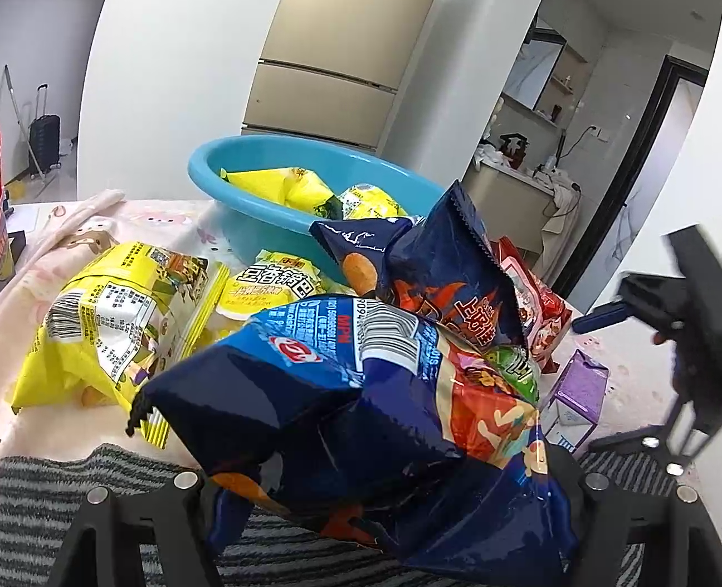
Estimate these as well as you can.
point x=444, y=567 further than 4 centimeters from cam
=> Yes.
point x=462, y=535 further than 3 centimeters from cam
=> Yes.
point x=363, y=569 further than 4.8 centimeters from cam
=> Yes.
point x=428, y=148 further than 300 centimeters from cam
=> No.
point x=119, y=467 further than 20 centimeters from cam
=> No.
